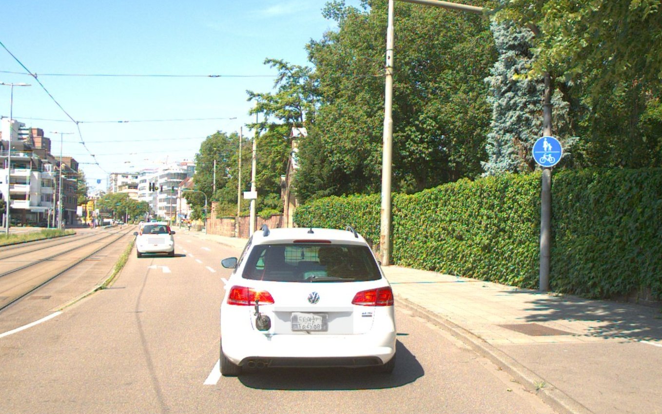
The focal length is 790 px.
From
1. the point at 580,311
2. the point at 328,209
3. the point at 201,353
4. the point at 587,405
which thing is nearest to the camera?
the point at 587,405

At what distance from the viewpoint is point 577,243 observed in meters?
15.4

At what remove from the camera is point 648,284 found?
43.8 ft

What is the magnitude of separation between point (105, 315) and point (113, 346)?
298 centimetres

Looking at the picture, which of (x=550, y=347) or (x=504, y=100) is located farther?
(x=504, y=100)

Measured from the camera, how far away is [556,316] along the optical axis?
38.6 feet

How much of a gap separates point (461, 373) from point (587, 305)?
5.72 meters

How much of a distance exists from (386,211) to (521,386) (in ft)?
65.7

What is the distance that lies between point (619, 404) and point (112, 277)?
17.6 metres

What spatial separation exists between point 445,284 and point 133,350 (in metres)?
9.01

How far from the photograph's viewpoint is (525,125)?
21.2m

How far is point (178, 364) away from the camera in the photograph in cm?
823

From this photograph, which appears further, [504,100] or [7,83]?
[7,83]

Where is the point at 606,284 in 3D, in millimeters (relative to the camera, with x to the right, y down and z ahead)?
(5034, 1343, 14221)

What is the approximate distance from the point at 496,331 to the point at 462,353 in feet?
4.01

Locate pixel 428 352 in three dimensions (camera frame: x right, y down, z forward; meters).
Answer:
(1.13, 1.60, 9.05)

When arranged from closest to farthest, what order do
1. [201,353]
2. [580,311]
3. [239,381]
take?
1. [239,381]
2. [201,353]
3. [580,311]

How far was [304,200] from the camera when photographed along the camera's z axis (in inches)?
1662

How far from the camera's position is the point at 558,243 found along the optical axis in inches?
638

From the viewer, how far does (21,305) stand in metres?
14.1

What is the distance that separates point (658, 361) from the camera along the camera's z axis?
7.95 meters

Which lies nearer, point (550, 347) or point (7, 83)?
point (550, 347)

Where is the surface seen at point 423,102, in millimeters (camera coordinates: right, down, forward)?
(5216, -5608, 44160)
